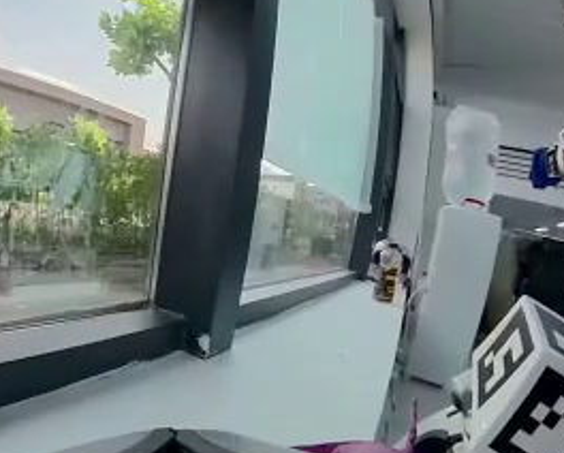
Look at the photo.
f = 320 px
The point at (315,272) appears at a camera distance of 138 centimeters.
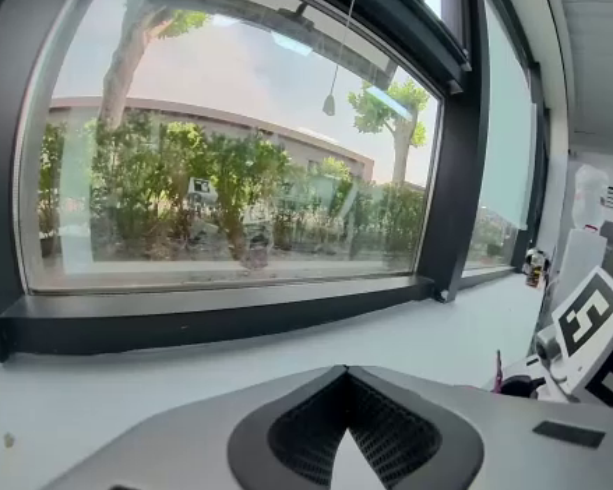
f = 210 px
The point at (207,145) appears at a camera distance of 31 centimeters.
